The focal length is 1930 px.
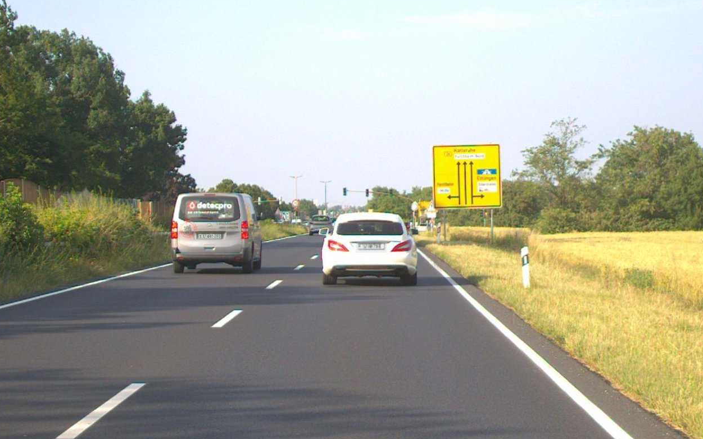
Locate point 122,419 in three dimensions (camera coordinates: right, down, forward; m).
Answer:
(-1.62, 1.40, 13.59)

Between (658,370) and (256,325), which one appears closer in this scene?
(658,370)

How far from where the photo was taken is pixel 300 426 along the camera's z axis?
44.6ft

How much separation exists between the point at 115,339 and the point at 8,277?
41.8 feet

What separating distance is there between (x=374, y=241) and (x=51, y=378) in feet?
64.1

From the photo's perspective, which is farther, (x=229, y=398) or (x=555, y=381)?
(x=555, y=381)

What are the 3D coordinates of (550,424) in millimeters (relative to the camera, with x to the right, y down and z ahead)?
(1412, 1450, 13645)

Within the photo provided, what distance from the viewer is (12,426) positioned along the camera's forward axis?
1351 centimetres

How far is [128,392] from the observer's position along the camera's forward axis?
51.8ft

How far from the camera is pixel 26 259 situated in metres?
37.9

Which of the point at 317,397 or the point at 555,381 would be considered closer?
the point at 317,397

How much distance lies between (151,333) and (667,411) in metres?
9.85

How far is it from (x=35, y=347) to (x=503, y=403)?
24.3 ft

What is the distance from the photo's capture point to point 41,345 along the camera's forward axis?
2104 centimetres

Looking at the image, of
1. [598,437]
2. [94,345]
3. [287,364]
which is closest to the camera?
[598,437]

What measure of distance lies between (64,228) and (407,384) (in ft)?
96.6

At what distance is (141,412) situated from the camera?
14407 mm

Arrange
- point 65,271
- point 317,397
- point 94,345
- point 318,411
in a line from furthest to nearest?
point 65,271, point 94,345, point 317,397, point 318,411

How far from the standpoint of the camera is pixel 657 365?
17.7 m

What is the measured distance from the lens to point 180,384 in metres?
16.5

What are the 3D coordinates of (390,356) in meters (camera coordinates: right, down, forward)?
(0.40, 1.39, 19.68)

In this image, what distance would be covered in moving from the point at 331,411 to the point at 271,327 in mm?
9998

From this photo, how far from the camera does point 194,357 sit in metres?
19.3
